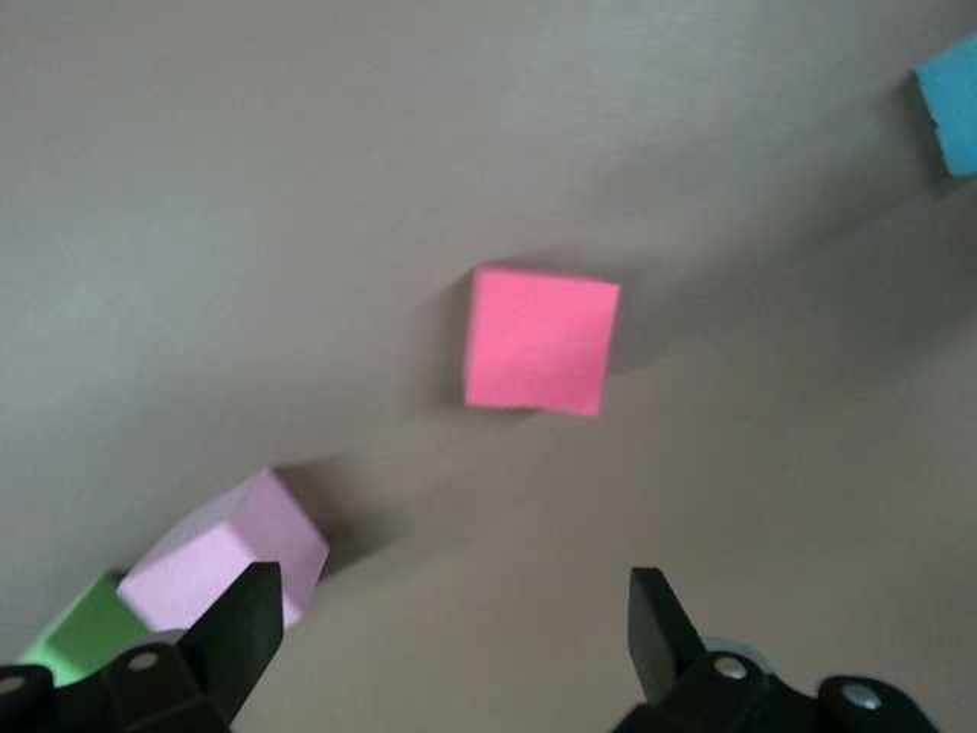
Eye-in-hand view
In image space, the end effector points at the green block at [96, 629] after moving down.
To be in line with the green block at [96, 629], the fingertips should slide 0.193 m to the left.
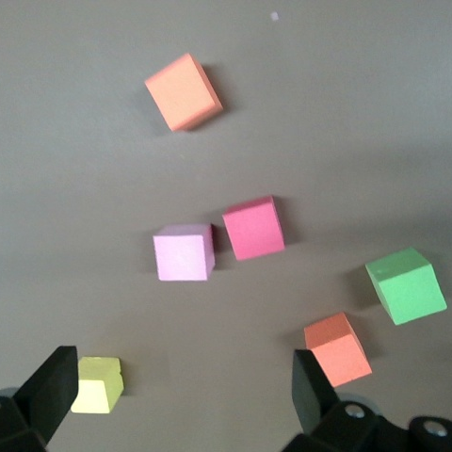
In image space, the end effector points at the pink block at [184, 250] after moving up.
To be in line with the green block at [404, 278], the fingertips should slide 0.235 m to the right.
